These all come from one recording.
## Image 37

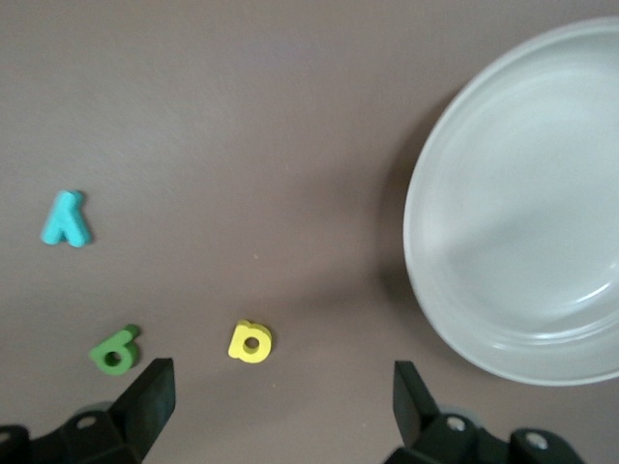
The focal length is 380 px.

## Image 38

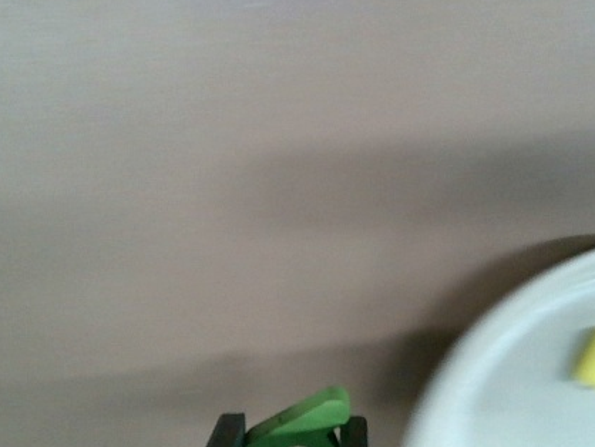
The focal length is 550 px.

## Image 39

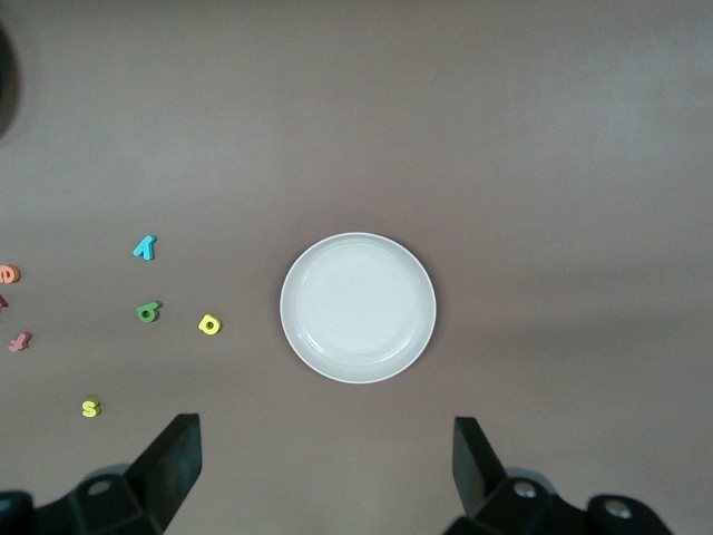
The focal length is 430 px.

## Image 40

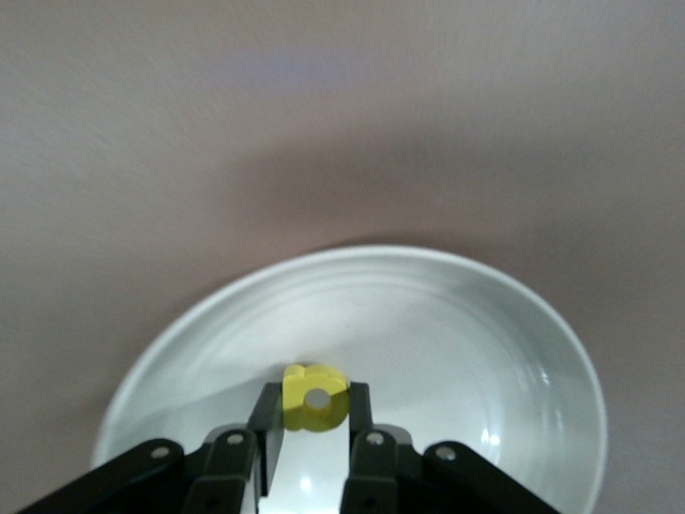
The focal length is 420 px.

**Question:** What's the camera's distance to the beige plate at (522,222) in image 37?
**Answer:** 223 millimetres

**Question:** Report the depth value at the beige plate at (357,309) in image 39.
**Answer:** 569 millimetres

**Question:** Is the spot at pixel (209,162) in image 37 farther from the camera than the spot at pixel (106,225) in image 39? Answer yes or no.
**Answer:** No

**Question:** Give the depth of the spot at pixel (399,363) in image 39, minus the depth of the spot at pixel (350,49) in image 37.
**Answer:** 359 millimetres

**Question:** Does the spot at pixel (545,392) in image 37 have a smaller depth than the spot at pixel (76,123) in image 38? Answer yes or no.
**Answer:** No

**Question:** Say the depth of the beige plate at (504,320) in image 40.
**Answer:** 165 millimetres

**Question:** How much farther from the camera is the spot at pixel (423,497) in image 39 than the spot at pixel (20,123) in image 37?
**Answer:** 398 millimetres

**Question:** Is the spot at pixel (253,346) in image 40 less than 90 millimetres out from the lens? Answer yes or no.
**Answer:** No

